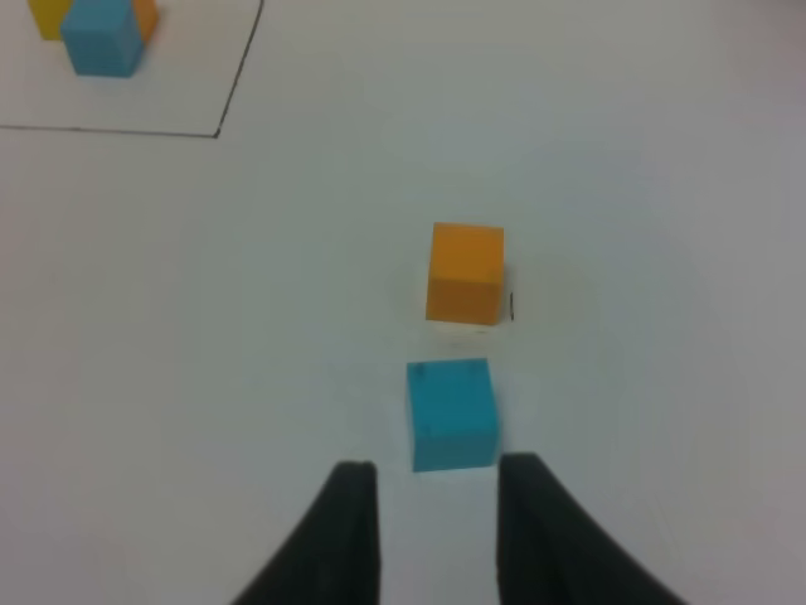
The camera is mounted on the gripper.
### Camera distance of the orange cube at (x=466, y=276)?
About 40.3 cm

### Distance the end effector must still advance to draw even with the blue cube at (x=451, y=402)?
About 21.4 cm

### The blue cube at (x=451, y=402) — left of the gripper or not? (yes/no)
No

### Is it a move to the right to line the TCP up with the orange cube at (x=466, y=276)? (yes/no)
Yes

